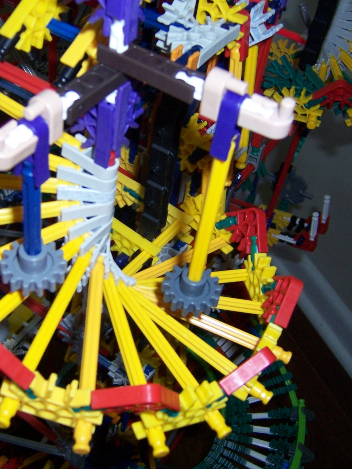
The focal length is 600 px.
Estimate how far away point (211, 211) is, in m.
0.221
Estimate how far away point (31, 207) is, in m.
0.204
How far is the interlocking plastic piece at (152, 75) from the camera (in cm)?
19.4
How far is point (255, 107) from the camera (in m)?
0.175
